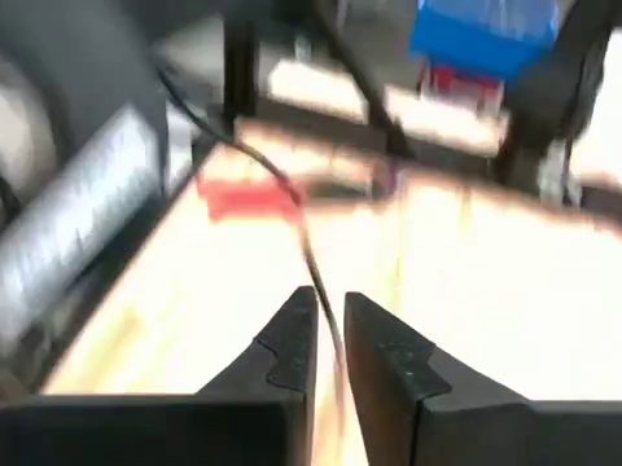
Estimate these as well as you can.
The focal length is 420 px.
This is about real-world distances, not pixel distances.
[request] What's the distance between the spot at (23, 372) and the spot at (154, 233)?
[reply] 16.8 centimetres
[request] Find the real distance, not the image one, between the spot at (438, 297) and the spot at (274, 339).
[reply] 36.4 centimetres
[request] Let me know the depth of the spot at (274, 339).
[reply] 7.5 centimetres
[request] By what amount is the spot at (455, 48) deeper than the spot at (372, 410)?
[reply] 163.2 centimetres
